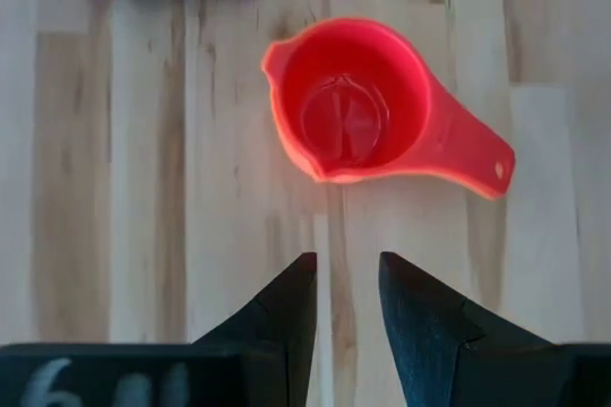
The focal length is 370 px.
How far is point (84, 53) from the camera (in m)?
0.22
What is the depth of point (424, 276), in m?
0.09
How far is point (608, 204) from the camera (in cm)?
26.2
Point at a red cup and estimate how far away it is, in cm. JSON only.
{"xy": [370, 119], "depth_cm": 23.5}
